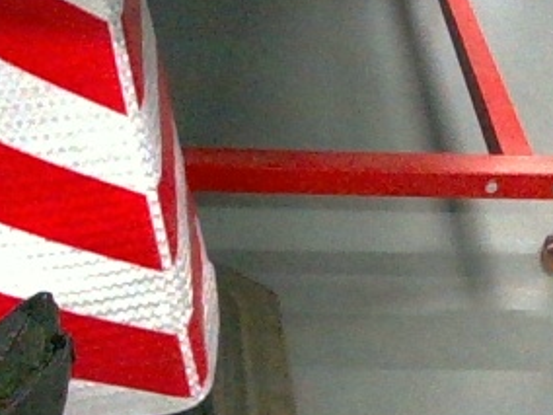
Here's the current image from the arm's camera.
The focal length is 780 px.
Operator: The spot at pixel (398,26) vs the spot at pixel (479,223): how much deeper into the scene is the first? No need to be exact.
Robot: 50 centimetres
Operator: In three-dimensional space, how far apart are the spot at pixel (398,26) and the spot at pixel (479,279)? No need to be exact.
Robot: 73 centimetres
Operator: Which one is closer to the lens, the spot at pixel (59,283) or the spot at pixel (34,345), in this image?
Robot: the spot at pixel (34,345)
Operator: I'd like the distance from the camera to the spot at pixel (12,297). No need to be exact.
Robot: 59 centimetres
Operator: Find the depth of the spot at pixel (154,310). No need to be exact.
Robot: 61 centimetres
